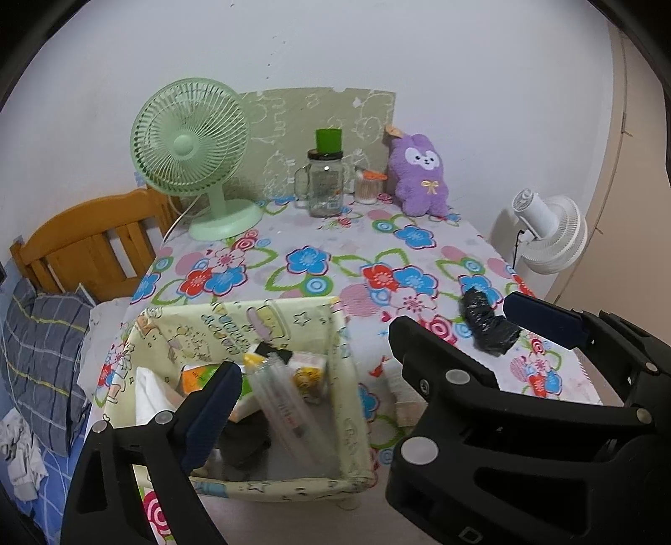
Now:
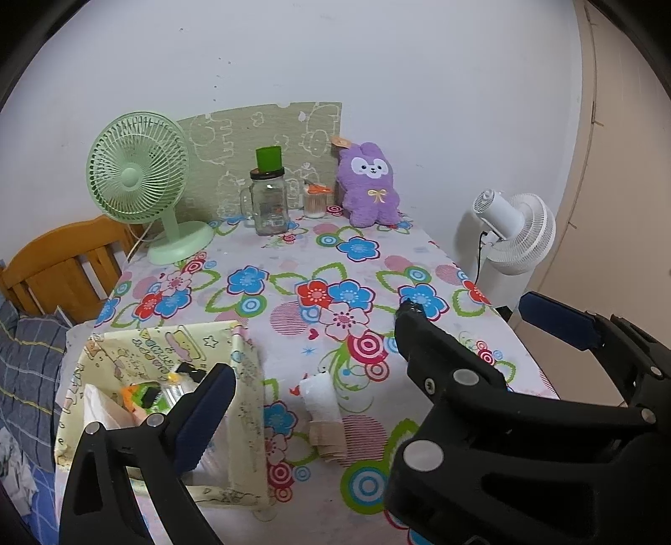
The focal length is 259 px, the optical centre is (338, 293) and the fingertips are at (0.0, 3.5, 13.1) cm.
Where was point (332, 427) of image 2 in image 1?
[419, 408]
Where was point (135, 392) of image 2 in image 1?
[200, 376]
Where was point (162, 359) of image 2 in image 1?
[234, 338]
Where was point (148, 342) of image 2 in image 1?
[222, 319]
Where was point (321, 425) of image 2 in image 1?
[409, 406]
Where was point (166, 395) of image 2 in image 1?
[250, 378]
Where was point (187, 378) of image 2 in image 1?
[277, 358]
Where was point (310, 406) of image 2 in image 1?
[395, 388]
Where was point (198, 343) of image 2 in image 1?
[287, 321]
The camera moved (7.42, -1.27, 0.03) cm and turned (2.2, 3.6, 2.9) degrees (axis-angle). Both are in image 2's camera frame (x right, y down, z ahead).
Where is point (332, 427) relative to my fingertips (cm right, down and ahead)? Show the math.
In image 1: (419, 408)
Lens distortion: too large to triangulate
Estimated depth ≈ 21.9 cm
Right of the camera ≈ -0.5 cm
Down from the camera ≈ 12.6 cm
From the fingertips = (right, down, depth) - fingertips = (-0.5, 12.6, 21.9) - (0.0, 3.5, 13.1) = (-0.5, 9.1, 8.8) cm
Would closing now pinch that exact spot? no
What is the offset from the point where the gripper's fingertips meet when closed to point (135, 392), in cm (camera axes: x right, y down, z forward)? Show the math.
In image 1: (200, 376)
Lens distortion: too large to triangulate
Estimated depth ≈ 18.2 cm
Right of the camera ≈ -20.0 cm
Down from the camera ≈ 9.8 cm
From the fingertips = (right, down, depth) - fingertips = (-20.0, 9.8, 18.2) - (0.0, 3.5, 13.1) = (-20.0, 6.3, 5.1) cm
Would closing now pinch that exact spot? no
